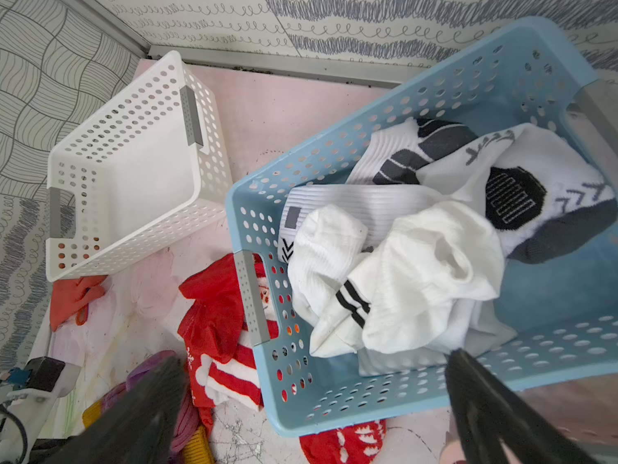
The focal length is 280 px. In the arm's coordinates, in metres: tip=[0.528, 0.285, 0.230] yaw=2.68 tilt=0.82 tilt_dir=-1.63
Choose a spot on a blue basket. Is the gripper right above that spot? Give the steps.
Blue basket: pixel (389, 397)
Where the gripper would land: (373, 332)
Gap right in the image ≈ 0.007 m
Gap up in the image ≈ -0.042 m
Image right, in the arm's axes = (cos(yaw), sin(yaw)) = (cos(2.68), sin(2.68)) = (-0.895, 0.445)
Image up, in the arm's axes = (-sin(yaw), cos(yaw)) = (-0.445, -0.895)
Move = gap right * image right + gap up * image up = 0.007 * (-0.895, 0.445) + (-0.042) * (-0.445, -0.895) = (0.012, 0.041) m
New position = tip + move = (0.528, 0.285) + (0.012, 0.041) = (0.540, 0.326) m
Distance to move = sqrt(0.012^2 + 0.041^2) = 0.043 m
Lined up (within 0.02 m)? 0.043 >= 0.02, so no
